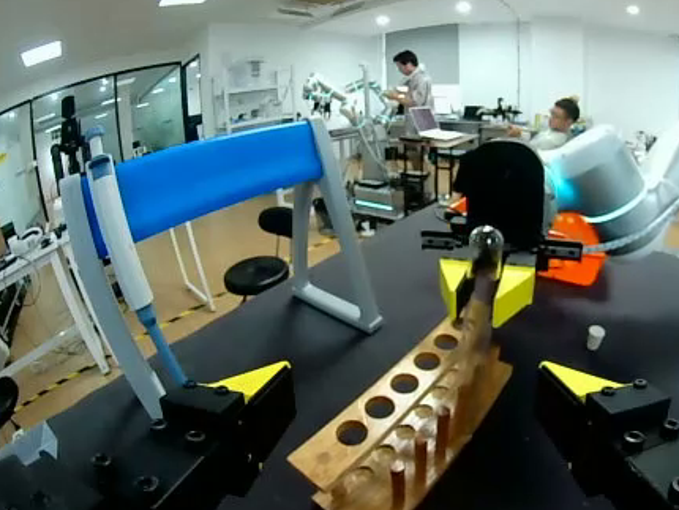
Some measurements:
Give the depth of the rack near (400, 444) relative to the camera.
26.2 centimeters
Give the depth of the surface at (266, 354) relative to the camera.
41.9 centimeters
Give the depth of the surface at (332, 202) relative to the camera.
39.2 centimeters
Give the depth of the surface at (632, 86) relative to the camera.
291.5 centimeters
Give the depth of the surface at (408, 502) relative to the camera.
20.9 centimeters
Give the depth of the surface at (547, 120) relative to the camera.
319.0 centimeters
